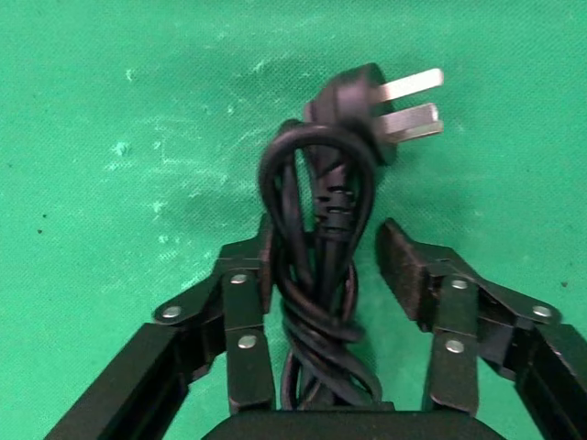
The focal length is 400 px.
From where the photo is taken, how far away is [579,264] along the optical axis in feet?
0.534

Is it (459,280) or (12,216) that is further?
(12,216)

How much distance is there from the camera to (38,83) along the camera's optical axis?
0.538ft

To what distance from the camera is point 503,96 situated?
152 mm

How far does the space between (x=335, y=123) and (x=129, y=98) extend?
0.088 metres

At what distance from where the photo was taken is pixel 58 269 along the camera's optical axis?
0.179 metres

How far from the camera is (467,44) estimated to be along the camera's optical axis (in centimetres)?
15.0

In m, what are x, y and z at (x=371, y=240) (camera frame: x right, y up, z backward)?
(0.033, -0.009, -0.169)

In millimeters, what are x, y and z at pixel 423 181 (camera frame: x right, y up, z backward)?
(53, 16, -161)

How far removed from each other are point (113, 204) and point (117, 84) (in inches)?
1.94

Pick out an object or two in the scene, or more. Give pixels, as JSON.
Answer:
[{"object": "power cord", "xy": [319, 183]}]

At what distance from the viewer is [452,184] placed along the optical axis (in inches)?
6.32

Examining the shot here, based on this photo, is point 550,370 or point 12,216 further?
point 12,216

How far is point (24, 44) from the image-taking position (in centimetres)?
16.1

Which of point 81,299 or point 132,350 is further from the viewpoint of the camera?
point 81,299

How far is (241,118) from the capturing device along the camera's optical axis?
161 mm

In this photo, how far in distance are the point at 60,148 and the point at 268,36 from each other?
0.321ft

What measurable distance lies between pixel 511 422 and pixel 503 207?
100 millimetres
